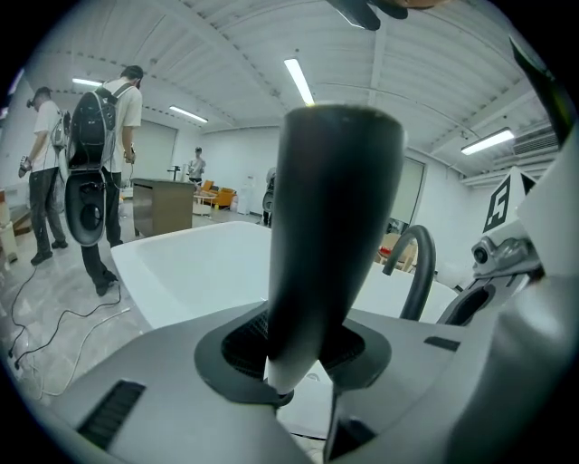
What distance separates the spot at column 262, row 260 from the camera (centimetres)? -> 83.3
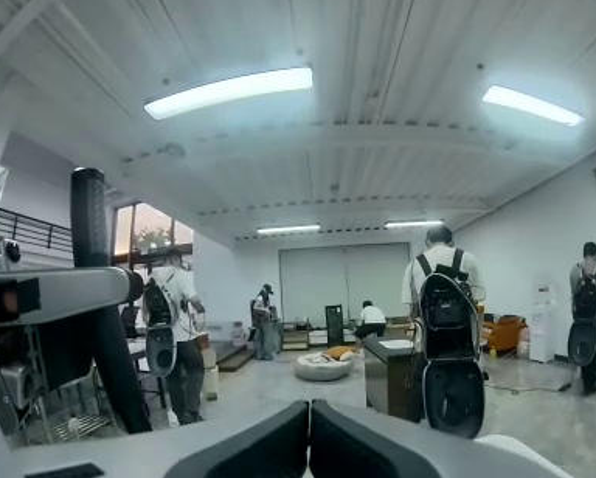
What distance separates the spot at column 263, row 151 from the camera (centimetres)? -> 245.7
